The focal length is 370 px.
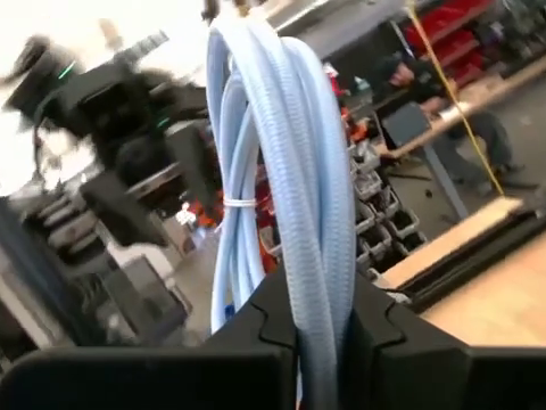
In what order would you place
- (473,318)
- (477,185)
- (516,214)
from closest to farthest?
(473,318), (516,214), (477,185)

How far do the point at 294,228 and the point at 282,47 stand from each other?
1.51 inches

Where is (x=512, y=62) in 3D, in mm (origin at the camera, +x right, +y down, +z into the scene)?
(1436, -857, 2195)

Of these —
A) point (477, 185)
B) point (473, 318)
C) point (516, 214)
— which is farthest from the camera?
point (477, 185)

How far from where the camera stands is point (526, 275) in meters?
0.522

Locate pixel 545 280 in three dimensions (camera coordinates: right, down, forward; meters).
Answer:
(0.366, 0.102, 0.490)

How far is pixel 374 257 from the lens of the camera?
2168mm

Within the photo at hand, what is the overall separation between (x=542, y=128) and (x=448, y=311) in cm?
344.9

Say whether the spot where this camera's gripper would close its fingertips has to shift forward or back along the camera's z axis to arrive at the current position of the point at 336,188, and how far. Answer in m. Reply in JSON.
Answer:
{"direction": "back", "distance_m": 0.037}

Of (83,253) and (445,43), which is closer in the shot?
(83,253)

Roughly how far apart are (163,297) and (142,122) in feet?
11.173

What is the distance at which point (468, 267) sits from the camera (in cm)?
59.1

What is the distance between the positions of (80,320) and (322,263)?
57.6cm

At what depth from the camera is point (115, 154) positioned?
279 mm

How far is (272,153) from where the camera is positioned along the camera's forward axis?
0.068 meters

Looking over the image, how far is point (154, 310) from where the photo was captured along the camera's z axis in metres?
3.357

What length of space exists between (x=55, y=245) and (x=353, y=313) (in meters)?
0.269

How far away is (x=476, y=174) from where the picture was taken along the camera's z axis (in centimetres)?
287.2

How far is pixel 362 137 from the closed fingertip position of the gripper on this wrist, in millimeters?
2146

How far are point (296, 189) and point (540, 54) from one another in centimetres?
265.0

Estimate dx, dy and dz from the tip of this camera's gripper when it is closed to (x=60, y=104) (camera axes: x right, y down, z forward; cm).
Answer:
(-17.2, -9.6, 16.8)

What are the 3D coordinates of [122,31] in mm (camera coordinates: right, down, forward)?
(-1299, -1494, 3131)

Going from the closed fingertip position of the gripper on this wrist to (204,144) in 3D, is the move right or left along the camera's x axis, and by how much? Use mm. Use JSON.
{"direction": "left", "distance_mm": 61}

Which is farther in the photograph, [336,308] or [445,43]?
[445,43]

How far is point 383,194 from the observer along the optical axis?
217.6 centimetres

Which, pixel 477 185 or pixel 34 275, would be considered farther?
pixel 477 185

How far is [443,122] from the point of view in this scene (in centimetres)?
211.0
